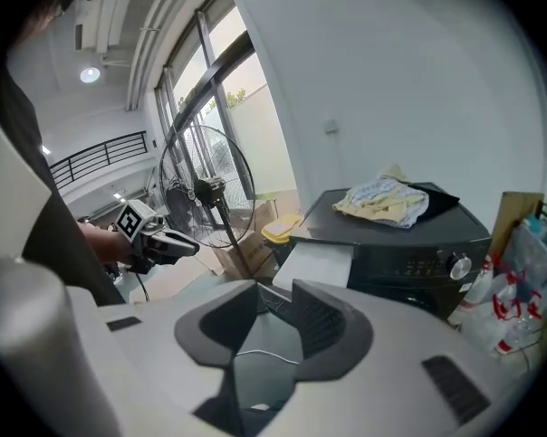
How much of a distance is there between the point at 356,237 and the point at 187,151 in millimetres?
3370

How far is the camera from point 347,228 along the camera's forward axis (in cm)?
37.5

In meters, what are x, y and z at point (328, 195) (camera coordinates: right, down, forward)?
(0.290, -0.119, 0.685)

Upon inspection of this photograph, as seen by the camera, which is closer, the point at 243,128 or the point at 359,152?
the point at 359,152

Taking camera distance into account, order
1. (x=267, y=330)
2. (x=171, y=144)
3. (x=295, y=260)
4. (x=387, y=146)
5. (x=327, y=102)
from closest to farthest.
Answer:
(x=295, y=260) → (x=387, y=146) → (x=327, y=102) → (x=267, y=330) → (x=171, y=144)

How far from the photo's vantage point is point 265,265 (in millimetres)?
1567

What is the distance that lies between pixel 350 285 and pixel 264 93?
5.871 ft

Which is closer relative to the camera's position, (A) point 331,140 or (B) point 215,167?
(A) point 331,140

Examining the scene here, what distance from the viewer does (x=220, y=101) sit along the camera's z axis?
142.5cm

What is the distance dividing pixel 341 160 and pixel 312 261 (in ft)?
2.668

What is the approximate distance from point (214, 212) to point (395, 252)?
10.222ft

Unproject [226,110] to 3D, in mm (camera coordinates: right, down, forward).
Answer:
(-641, -1463, 1500)

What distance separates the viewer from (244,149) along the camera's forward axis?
67.17 inches

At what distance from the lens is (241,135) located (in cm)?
161.6

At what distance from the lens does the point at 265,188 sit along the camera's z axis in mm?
1819

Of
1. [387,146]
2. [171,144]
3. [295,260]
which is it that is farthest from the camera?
[171,144]

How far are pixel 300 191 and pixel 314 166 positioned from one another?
9.56 inches

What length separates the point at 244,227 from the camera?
5.041 feet

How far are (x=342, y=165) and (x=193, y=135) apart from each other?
261.2cm

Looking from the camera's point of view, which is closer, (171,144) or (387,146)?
(387,146)

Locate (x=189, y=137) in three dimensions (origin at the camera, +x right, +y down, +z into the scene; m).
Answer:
(-1.679, -1.612, 2.212)

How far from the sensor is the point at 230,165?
1929mm

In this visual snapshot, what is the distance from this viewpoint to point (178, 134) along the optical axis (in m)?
2.317
